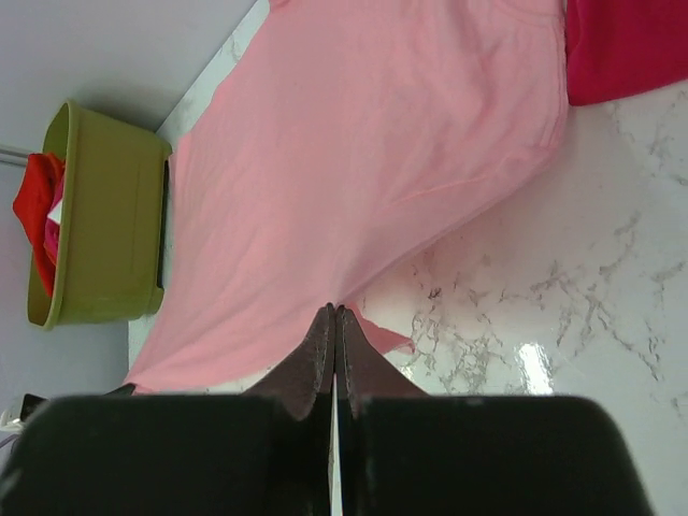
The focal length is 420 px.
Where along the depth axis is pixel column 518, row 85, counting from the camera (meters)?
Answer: 0.286 m
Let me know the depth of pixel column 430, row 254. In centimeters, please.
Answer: 34.1 cm
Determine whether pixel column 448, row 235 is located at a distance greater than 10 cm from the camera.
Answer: yes
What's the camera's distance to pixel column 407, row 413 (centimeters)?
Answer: 3.3 cm
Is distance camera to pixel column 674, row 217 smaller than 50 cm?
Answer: yes
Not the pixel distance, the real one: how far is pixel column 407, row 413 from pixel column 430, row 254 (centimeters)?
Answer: 31.6 cm
